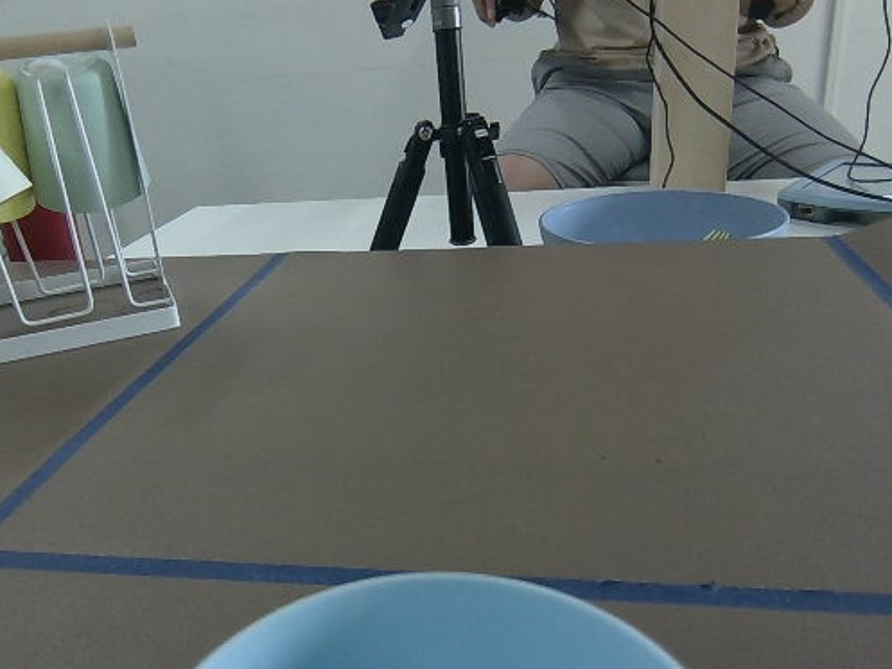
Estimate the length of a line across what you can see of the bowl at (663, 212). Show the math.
Actual span ≈ 19.8 cm
Edge pixels: (540, 218), (786, 211)
Span in pixels = √((786 - 540)² + (218 - 211)²) = 246 px
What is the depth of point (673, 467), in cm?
32.7
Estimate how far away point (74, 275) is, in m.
0.613
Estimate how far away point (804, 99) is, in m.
1.368
